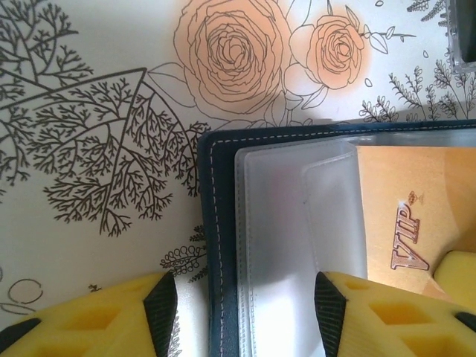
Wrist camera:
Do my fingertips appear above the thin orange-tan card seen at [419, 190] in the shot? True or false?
False.
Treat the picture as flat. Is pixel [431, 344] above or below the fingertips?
Below.
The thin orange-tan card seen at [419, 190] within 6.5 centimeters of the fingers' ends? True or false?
False.
